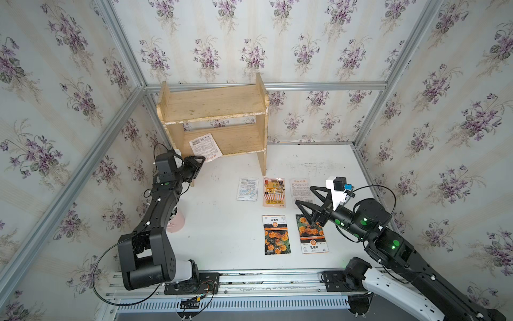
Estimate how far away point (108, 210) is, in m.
0.758
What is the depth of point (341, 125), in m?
1.178
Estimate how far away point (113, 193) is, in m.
0.781
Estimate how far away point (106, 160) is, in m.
0.751
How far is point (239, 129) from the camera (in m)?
0.999
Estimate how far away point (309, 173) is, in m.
1.090
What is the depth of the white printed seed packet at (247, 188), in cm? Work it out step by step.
Actual span ≈ 13.5 cm
Edges: (247, 176), (247, 201)
Span in pixels = 201 − 176 = 25 px
Focal length ≈ 200 px
Depth = focal length × actual span ÷ span in pixels = 200 × 13.5 ÷ 25 = 108.0 cm
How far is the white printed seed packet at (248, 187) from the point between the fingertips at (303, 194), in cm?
44.0
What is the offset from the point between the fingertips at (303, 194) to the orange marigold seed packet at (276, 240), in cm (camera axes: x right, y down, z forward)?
-6.6, 23.7, 21.6
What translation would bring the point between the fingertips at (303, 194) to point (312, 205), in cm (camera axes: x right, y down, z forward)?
0.6, 1.8, -7.7
